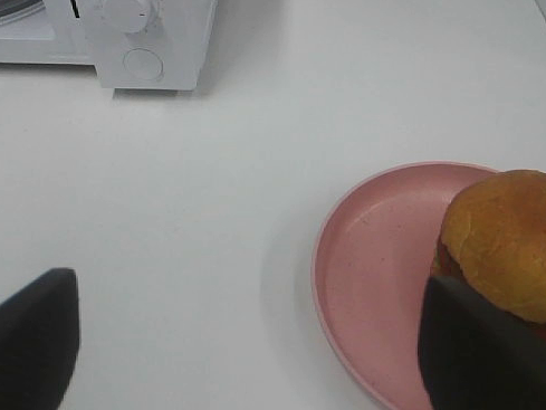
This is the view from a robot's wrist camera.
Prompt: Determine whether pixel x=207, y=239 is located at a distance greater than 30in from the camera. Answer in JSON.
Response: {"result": false}

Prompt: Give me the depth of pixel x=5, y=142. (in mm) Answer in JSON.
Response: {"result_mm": 490}

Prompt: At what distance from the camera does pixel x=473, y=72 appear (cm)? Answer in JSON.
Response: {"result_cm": 54.8}

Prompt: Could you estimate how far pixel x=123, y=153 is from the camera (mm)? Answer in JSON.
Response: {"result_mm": 482}

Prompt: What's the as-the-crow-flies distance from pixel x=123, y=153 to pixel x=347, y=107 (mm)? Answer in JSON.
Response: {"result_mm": 208}

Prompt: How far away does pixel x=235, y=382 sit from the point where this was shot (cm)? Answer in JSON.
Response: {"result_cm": 35.6}

